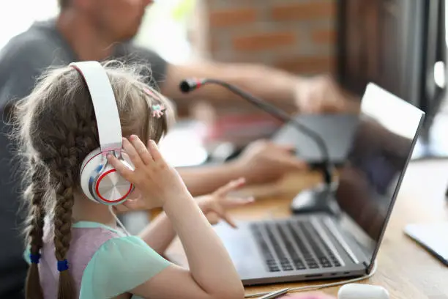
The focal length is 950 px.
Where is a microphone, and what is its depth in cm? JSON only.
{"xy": [327, 168], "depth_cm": 178.7}
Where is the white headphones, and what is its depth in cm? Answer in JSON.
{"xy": [109, 141], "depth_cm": 123.6}
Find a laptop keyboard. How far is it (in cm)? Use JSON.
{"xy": [293, 245], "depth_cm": 148.3}
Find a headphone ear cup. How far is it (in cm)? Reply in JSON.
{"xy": [105, 179], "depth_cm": 123.3}
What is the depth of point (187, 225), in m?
1.27
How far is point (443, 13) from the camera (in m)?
1.92
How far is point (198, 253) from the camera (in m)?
1.26
